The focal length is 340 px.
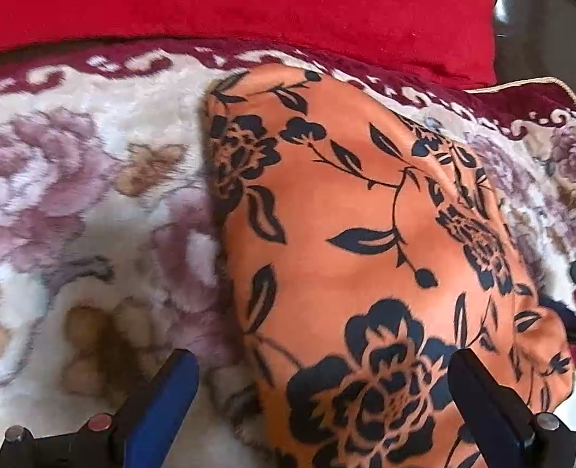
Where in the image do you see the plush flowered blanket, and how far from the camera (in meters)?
(49,212), 0.173 meters

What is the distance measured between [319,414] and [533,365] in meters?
0.151

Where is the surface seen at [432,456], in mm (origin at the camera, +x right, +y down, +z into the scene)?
(58, 92, 106)

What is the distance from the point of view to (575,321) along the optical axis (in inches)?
8.31

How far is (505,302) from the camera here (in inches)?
7.05

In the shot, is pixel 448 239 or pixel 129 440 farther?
pixel 448 239

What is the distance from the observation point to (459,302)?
0.470 feet

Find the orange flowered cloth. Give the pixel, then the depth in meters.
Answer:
(377,267), 0.140 meters

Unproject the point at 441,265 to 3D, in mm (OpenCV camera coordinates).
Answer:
(74, 15, 150)

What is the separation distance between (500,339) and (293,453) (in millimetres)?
138

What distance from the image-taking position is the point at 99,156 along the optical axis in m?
0.202

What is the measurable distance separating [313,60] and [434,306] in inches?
11.28

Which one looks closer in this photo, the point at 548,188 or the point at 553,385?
the point at 553,385

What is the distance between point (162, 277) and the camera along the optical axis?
0.593 feet

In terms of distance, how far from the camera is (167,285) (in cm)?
18.0

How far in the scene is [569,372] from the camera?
16.3 cm

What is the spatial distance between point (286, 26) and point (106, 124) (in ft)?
0.816

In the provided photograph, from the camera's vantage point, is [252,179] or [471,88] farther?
[471,88]

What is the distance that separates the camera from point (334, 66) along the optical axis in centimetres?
34.7
